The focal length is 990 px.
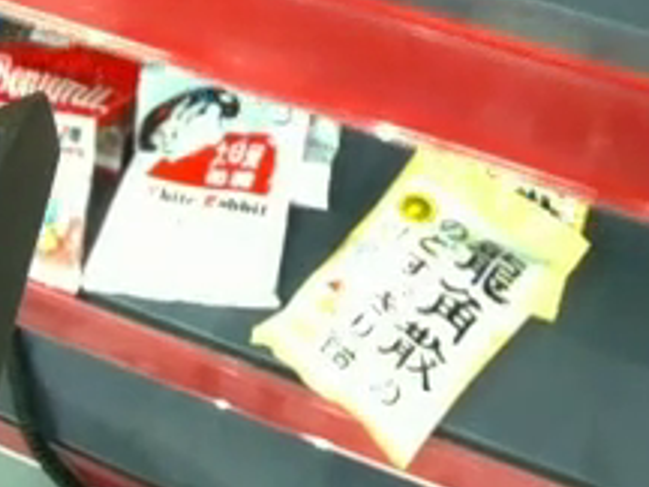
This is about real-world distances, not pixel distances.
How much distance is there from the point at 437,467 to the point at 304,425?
9.1 cm

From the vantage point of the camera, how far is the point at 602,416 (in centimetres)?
61.8

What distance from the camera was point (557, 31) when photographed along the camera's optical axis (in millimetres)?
245

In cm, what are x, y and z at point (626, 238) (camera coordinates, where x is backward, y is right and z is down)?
(-66.8, 20.5, -0.3)

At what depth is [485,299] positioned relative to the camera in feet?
2.07

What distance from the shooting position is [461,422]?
62.3cm

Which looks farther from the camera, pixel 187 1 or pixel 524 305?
pixel 524 305

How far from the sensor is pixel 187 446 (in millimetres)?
1034

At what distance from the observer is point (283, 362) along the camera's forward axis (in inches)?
25.22

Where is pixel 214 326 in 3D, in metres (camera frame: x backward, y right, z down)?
(-0.663, -0.072, 0.054)

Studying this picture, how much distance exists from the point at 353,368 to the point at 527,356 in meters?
0.11

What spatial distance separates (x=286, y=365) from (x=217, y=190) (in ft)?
0.41

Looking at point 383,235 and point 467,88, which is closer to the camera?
point 467,88

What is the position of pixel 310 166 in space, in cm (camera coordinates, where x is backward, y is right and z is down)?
(-67.7, -0.9, -5.3)

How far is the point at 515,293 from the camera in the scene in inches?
24.92

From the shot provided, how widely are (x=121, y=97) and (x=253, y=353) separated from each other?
0.20 meters

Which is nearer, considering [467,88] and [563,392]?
[467,88]

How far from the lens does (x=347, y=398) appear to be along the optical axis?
24.19 inches

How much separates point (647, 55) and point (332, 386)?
0.41 meters

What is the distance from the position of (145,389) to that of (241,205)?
1.491 ft

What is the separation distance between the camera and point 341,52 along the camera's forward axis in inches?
10.55
